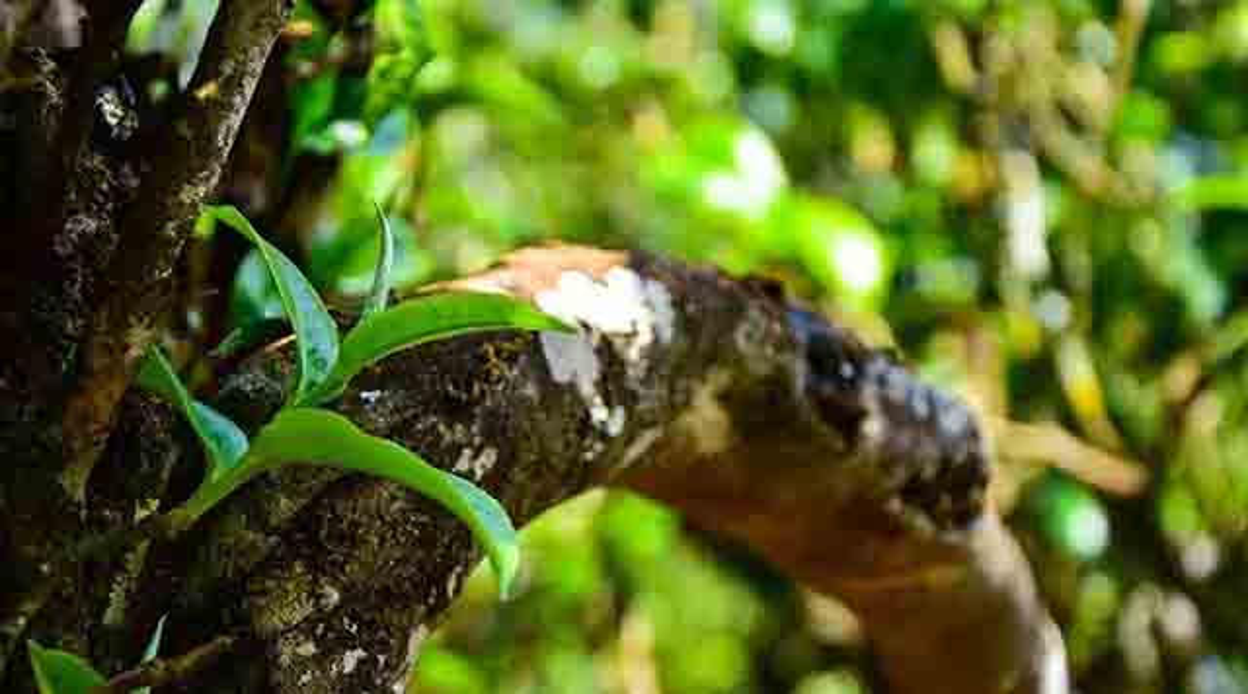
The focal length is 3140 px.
depth reading for the green leaf at x=369, y=459: 761 mm
point x=254, y=386 depth from viewpoint: 836 mm
3D distance between the green leaf at x=369, y=459 and point x=160, y=207: 79 mm
farther item, point x=305, y=190 vs point x=160, y=207: point x=305, y=190
3D distance between point x=305, y=190 and point x=254, y=386: 211 mm
camera range to point x=761, y=316: 1055 mm
